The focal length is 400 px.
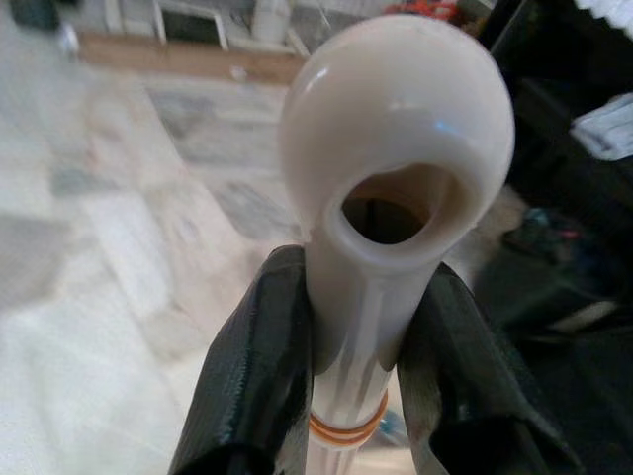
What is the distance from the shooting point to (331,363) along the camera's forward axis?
8.1 centimetres

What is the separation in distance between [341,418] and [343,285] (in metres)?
0.053

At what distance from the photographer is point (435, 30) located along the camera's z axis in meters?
0.068

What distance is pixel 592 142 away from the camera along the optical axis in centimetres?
101.4

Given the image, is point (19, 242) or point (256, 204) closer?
point (19, 242)

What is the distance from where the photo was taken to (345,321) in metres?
0.069

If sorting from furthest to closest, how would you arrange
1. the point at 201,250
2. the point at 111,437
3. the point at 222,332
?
1. the point at 201,250
2. the point at 111,437
3. the point at 222,332

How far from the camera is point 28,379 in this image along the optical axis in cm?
69.0

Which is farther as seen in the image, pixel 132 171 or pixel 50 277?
pixel 132 171

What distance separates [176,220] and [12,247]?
0.328 metres

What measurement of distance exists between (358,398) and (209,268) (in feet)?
2.860

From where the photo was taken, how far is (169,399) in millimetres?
738

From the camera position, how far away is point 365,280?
2.43 inches

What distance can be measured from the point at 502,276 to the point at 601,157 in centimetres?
37.6

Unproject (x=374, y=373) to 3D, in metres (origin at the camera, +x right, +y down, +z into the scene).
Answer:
(0.011, 0.029, 0.084)

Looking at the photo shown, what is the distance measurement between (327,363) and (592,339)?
0.966 meters

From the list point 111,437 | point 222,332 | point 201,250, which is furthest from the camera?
point 201,250

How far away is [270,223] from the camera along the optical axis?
3.516ft

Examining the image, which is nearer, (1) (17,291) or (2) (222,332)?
(2) (222,332)

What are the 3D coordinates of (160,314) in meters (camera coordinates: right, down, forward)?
(-0.332, 0.160, 0.825)

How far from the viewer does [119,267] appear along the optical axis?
2.818ft

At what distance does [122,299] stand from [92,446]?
273 millimetres

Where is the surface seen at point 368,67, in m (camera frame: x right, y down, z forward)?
(0.007, -0.027, 0.065)
